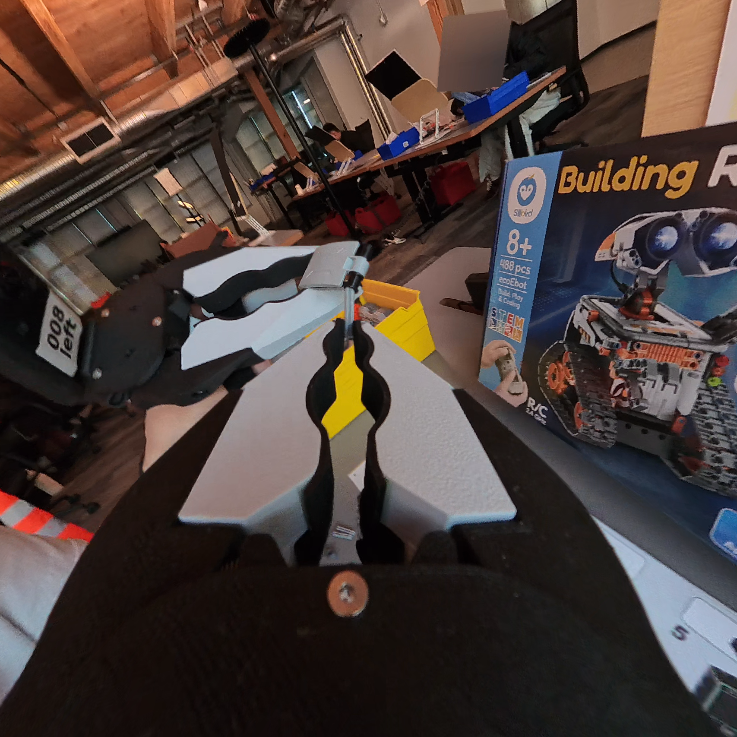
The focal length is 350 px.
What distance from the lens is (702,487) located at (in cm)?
21.3

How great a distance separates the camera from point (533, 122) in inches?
91.03

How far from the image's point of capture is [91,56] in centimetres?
417.4

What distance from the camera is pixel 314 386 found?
9.7 cm

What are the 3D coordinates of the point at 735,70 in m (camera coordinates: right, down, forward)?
(0.226, -0.186, 0.216)

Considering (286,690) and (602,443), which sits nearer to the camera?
(286,690)

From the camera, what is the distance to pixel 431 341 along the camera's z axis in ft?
1.72

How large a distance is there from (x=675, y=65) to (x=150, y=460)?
1.512 ft

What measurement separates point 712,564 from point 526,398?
153 millimetres

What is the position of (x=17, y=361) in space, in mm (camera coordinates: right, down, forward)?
(-160, -4, 151)

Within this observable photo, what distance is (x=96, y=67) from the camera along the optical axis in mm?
4398

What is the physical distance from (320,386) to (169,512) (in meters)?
0.05

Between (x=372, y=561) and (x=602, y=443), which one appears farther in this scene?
(x=372, y=561)

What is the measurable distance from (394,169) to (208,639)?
3111 millimetres

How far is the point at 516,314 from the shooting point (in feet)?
1.08

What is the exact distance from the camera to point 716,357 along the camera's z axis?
7.64 inches

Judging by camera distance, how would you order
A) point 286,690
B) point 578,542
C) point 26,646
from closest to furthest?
1. point 286,690
2. point 578,542
3. point 26,646
